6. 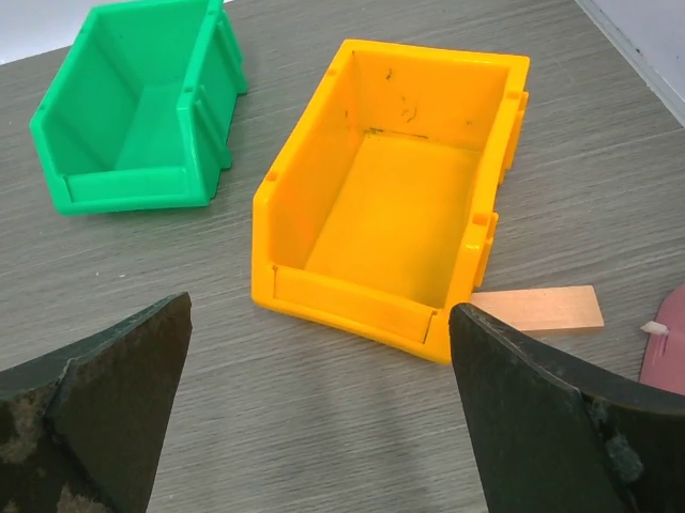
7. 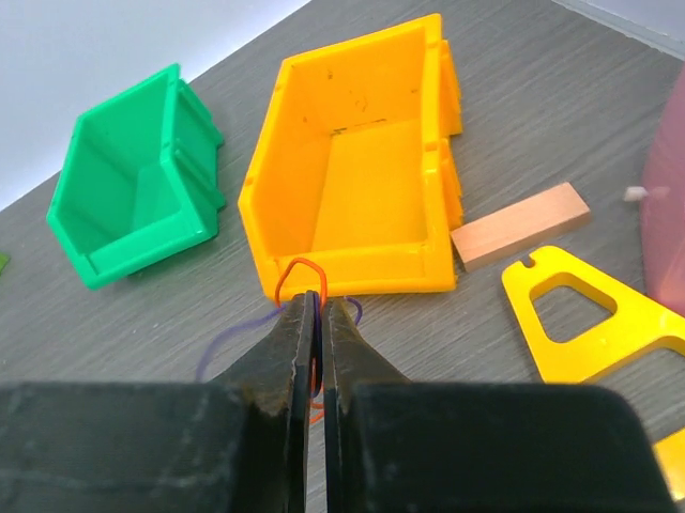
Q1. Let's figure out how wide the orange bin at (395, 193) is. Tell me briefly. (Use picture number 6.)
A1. The physical width of the orange bin at (395, 193) comes out to 121 millimetres.

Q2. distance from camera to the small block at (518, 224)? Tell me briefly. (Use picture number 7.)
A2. The small block at (518, 224) sits 273 millimetres from the camera.

